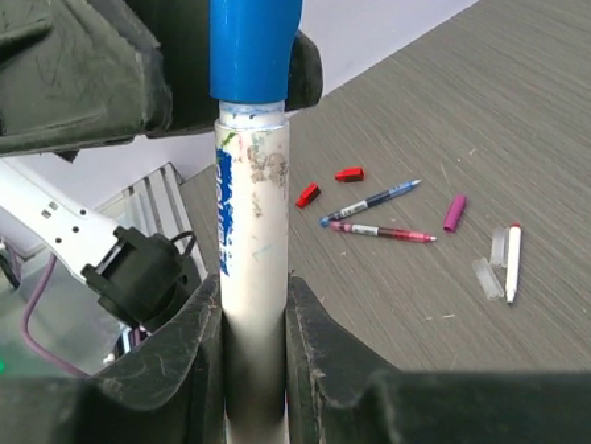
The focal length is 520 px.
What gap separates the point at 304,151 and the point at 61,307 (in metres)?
0.40

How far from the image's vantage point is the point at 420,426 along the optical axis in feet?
0.11

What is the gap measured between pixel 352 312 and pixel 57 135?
1.443 feet

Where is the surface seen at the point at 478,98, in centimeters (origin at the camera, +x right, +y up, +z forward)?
(21.8, 14.8, 63.6)

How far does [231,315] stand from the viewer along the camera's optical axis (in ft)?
0.37

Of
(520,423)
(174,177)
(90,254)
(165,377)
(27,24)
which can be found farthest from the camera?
(174,177)

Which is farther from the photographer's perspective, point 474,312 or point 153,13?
point 474,312

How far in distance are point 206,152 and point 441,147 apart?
37.8 centimetres

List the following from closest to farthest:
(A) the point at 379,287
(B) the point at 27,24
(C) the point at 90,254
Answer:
(B) the point at 27,24, (C) the point at 90,254, (A) the point at 379,287

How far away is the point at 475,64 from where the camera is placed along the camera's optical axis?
0.68 metres

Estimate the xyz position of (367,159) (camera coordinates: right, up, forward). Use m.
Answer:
(0.088, 0.077, 0.647)

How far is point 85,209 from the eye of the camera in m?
0.48

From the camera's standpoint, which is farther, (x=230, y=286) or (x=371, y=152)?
(x=371, y=152)

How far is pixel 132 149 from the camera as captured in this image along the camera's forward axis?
777 millimetres

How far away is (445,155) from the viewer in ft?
1.97

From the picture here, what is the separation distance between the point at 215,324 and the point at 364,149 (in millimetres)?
574

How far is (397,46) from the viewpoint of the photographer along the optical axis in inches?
32.50

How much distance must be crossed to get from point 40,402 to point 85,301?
0.72 metres

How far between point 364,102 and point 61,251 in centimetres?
44.5

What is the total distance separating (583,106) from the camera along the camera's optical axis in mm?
568

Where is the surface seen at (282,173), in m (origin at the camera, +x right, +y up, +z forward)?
(-0.003, 0.010, 0.105)

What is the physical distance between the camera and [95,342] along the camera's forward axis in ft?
2.08

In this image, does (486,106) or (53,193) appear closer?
(53,193)
